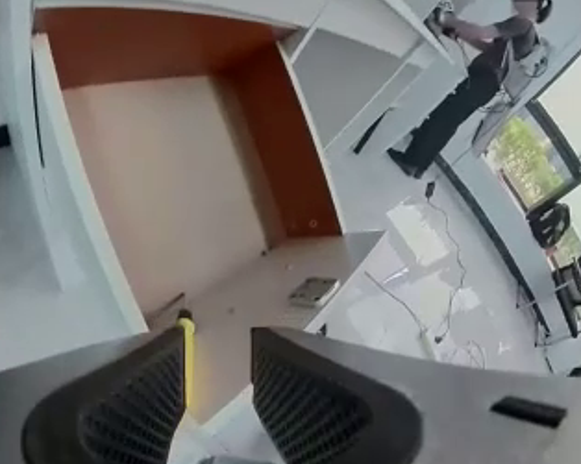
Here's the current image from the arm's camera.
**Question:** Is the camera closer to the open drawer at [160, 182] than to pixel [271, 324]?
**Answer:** no

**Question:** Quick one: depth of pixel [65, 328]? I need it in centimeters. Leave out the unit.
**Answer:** 49.1

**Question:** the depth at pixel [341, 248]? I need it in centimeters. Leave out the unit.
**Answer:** 34.8

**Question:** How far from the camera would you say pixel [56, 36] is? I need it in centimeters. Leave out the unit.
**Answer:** 12.0

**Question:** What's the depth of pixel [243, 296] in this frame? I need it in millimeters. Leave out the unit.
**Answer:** 298

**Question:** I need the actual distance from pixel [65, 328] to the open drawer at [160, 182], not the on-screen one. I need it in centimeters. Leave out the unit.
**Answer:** 49.8

